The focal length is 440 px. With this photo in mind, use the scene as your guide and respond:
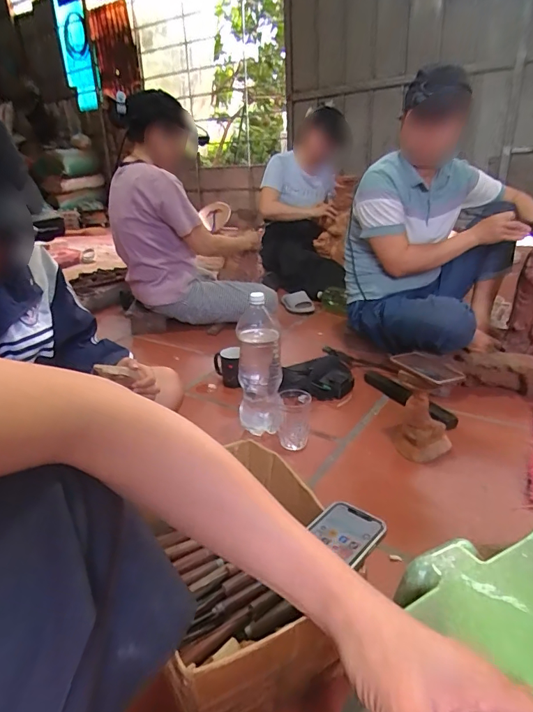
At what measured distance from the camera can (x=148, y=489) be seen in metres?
0.275

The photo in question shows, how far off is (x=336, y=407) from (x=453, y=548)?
0.774 m

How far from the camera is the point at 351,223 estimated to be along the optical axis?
1387 millimetres

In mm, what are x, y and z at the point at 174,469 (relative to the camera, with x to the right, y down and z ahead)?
(-58, 71, 271)

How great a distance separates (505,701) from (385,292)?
124.7cm

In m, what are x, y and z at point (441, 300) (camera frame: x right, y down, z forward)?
(0.457, -0.146, 1.161)

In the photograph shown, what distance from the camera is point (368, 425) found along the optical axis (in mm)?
1055

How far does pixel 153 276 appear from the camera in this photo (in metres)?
1.662

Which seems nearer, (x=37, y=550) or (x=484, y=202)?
(x=37, y=550)

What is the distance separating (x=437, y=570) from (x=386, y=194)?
1.197 m

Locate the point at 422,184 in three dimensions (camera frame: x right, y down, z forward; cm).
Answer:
(44.9, -49.2, 128.4)

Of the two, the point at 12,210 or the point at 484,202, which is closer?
the point at 12,210

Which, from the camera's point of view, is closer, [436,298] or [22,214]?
[22,214]

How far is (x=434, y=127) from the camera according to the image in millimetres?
1371

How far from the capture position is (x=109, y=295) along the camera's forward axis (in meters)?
2.124

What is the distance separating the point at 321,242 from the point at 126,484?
2.097 m

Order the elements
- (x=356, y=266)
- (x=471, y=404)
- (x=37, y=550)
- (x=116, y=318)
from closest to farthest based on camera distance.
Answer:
(x=37, y=550)
(x=471, y=404)
(x=356, y=266)
(x=116, y=318)

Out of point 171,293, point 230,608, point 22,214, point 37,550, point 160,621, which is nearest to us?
point 37,550

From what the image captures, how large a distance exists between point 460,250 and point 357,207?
0.329 meters

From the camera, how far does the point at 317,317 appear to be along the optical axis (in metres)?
1.853

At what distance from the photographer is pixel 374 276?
4.594 feet

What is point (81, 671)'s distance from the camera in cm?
29.0

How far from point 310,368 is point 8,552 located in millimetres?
1018
